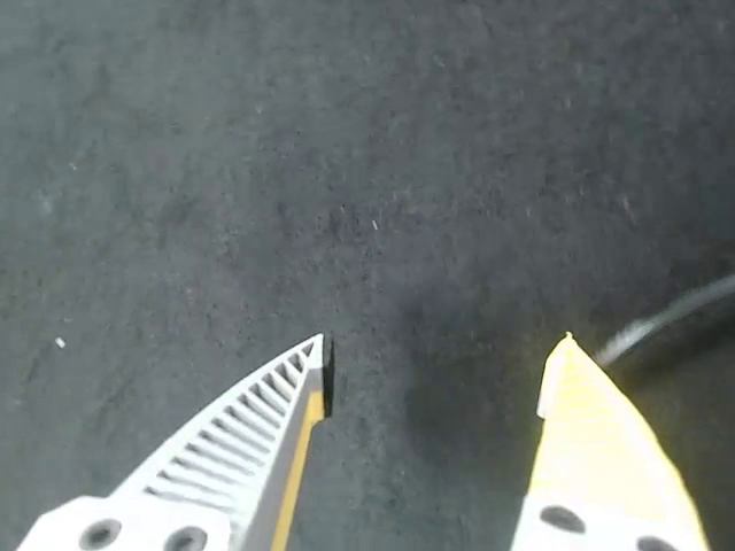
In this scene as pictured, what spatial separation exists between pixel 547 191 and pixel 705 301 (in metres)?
0.046

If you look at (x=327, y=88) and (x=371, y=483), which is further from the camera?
(x=327, y=88)

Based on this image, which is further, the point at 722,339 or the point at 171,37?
the point at 171,37

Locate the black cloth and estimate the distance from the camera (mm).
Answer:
(345,138), 160 mm

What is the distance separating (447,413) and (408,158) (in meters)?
0.073

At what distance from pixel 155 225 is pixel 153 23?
74mm

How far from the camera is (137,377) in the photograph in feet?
0.549

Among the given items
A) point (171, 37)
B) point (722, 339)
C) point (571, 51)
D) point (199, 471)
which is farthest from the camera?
point (171, 37)

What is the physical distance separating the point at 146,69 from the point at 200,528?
0.163 metres

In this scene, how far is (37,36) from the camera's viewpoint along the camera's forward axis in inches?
7.93

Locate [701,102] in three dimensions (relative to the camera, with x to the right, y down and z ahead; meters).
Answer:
(0.089, -0.043, 0.135)

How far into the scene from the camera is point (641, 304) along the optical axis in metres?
0.132

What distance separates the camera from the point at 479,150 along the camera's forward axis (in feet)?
0.488

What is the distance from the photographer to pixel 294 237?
0.524 feet

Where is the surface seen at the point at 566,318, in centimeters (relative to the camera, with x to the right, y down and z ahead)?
(5.5, 1.3, 13.6)

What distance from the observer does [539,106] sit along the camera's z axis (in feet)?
0.479

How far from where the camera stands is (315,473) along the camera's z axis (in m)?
0.148

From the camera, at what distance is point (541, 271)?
0.139m
